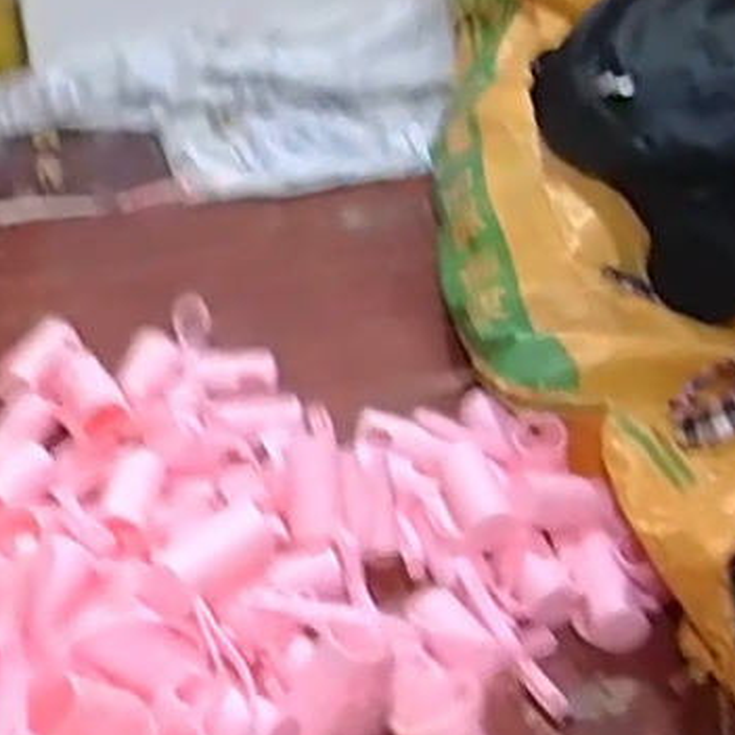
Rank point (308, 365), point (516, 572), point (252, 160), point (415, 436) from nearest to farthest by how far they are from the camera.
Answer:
point (516, 572)
point (415, 436)
point (308, 365)
point (252, 160)

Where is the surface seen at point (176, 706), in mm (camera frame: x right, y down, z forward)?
(-86, 154, 547)

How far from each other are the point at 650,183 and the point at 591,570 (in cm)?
26.0

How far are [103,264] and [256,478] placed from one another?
34.5 cm

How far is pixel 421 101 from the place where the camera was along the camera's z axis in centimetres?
121.4

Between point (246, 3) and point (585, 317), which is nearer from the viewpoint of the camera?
point (585, 317)

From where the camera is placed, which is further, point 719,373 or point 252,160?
point 252,160

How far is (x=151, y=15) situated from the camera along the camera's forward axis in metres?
1.155

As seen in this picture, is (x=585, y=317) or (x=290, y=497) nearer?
(x=290, y=497)

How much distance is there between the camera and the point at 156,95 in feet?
3.833

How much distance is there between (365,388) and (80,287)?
0.857 feet

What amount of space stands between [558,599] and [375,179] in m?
0.538

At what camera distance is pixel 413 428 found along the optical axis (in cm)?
73.3

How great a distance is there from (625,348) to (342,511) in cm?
21.0

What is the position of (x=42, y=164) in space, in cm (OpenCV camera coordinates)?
(-29.7, -18.7, 108.5)

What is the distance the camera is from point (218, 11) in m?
1.178

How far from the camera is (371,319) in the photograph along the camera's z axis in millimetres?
914

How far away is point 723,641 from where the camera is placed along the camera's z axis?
0.579m

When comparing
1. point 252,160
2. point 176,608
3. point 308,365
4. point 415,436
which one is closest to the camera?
point 176,608

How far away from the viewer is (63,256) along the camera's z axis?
3.217 feet

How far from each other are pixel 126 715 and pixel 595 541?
0.268 m

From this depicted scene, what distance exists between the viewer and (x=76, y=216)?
3.362 feet

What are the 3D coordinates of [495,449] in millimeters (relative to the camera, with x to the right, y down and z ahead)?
(78, 49, 712)
